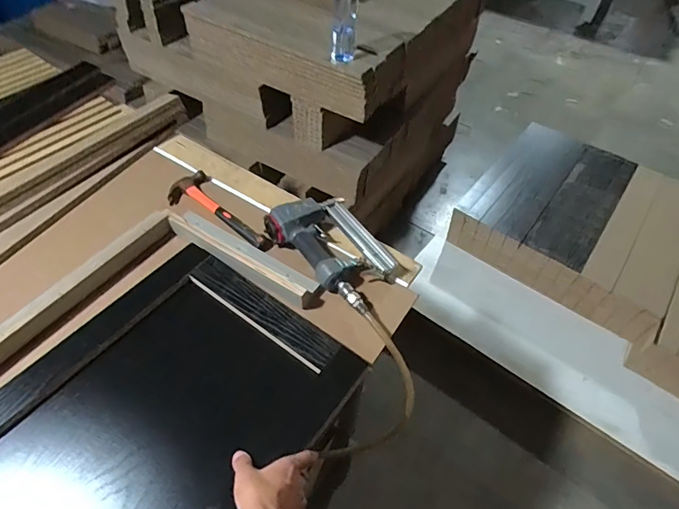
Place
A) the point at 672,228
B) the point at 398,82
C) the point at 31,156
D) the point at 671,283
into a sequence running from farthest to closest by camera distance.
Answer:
the point at 672,228 → the point at 671,283 → the point at 398,82 → the point at 31,156

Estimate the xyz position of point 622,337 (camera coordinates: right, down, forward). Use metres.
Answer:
(0.960, 0.283, 1.504)

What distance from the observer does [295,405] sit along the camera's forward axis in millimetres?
640

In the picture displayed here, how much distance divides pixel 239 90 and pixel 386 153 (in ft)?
1.74

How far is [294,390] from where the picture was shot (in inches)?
25.18

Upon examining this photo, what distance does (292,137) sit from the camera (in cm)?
147.7

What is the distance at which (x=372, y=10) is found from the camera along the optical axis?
5.033ft

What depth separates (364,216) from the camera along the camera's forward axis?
64.20 inches

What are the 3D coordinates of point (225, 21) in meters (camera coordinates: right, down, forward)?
(-0.362, -0.739, 1.410)

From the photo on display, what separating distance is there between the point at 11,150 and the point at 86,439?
716mm

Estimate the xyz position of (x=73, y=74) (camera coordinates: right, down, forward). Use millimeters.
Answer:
(-675, -458, 1127)

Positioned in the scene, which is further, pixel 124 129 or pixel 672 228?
pixel 672 228

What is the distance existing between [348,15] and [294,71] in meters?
0.23

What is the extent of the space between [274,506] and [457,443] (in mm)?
1011

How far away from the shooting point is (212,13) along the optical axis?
1.41m

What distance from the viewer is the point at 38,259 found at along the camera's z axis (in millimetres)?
940

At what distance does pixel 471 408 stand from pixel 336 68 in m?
1.11

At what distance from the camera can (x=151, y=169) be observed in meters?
1.04

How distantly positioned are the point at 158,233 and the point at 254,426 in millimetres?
433

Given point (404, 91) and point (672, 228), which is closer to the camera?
point (404, 91)

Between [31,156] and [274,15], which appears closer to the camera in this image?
[31,156]

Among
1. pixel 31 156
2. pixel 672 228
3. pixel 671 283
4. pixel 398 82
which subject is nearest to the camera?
pixel 31 156

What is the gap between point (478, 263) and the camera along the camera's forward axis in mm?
1701
